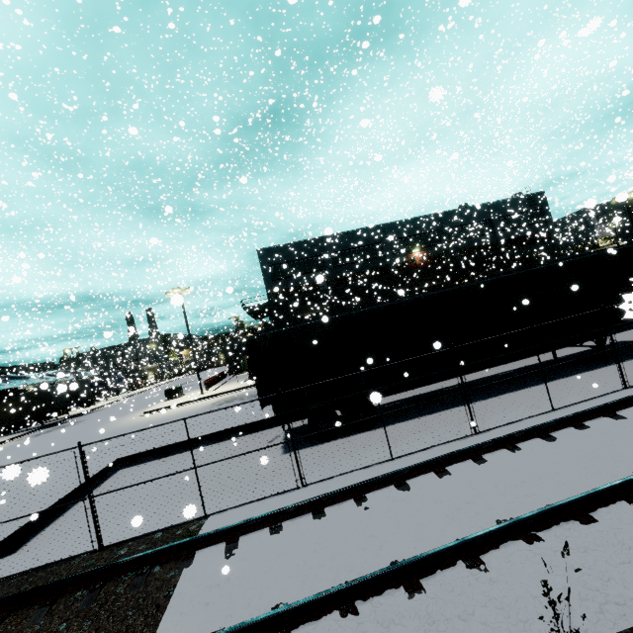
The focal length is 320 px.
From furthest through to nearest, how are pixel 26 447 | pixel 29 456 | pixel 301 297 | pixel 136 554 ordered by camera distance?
pixel 301 297, pixel 26 447, pixel 29 456, pixel 136 554

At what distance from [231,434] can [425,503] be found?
1088cm

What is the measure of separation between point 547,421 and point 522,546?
3.53 meters

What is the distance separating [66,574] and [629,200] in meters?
95.0

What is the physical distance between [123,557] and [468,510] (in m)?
5.89

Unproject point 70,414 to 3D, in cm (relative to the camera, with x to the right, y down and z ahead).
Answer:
(-3380, 1354, 4353)

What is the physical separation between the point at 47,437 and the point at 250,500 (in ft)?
99.7

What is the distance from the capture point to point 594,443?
18.4ft

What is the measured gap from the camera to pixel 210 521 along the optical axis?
6.14 meters

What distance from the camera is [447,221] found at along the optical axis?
141 feet

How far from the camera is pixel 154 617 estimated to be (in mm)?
4066

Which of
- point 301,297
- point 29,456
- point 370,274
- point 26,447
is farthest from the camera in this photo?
point 370,274

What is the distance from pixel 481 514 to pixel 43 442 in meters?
32.0

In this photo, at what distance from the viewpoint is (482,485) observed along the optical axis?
5176 millimetres

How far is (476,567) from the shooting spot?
11.8ft

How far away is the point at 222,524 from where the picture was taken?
19.2ft

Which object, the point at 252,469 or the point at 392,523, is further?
the point at 252,469

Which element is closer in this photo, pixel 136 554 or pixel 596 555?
pixel 596 555

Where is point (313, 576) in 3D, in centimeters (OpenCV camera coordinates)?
(-4, 334, 407)

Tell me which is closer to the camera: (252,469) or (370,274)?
(252,469)

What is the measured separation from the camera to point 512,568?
11.5 ft

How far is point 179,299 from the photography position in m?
4.25

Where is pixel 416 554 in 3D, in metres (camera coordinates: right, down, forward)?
(1.27, 3.01, 4.00)
